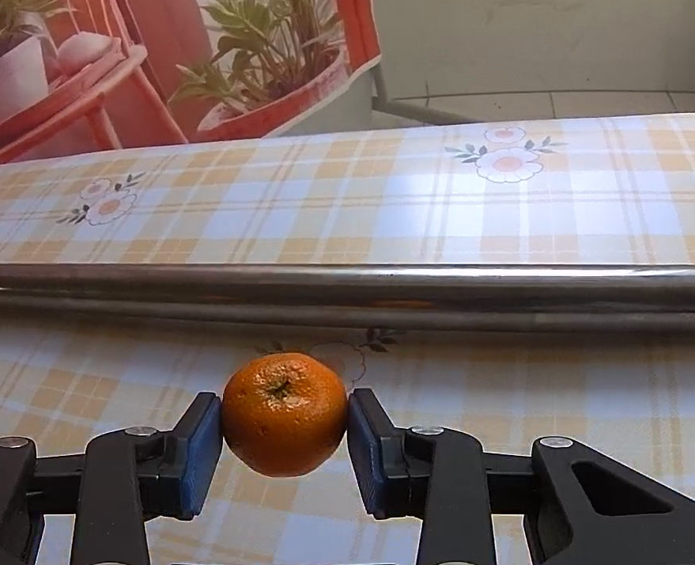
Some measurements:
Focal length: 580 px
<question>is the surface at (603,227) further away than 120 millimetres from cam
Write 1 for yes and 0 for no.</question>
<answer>1</answer>
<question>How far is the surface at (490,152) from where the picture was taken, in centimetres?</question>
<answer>~34.7 centimetres.</answer>
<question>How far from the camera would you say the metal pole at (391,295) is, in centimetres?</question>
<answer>~24.3 centimetres.</answer>
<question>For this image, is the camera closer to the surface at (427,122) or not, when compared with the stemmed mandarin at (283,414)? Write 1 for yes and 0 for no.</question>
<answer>0</answer>
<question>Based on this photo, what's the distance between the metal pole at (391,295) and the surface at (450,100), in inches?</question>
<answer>~47.2 inches.</answer>
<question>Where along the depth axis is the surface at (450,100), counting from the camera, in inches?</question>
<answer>~52.7 inches.</answer>
